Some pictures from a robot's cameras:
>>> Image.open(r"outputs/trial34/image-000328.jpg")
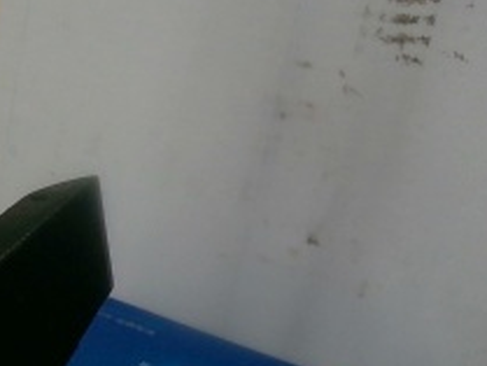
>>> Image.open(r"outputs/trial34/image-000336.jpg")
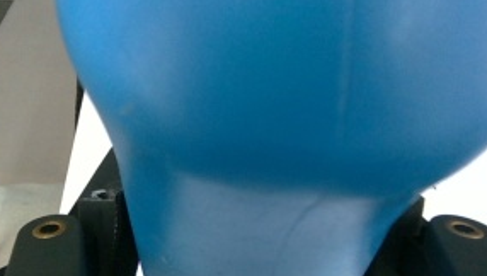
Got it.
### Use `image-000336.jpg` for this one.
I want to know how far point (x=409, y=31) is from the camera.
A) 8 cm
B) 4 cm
B

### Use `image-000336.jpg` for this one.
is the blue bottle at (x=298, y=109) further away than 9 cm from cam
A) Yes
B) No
B

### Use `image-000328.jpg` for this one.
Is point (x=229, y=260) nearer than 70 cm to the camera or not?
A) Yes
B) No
A

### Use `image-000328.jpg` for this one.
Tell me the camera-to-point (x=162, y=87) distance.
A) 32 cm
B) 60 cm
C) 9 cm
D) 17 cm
A

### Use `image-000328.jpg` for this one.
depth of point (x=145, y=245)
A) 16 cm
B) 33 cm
B

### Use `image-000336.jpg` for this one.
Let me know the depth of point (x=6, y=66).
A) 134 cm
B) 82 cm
A

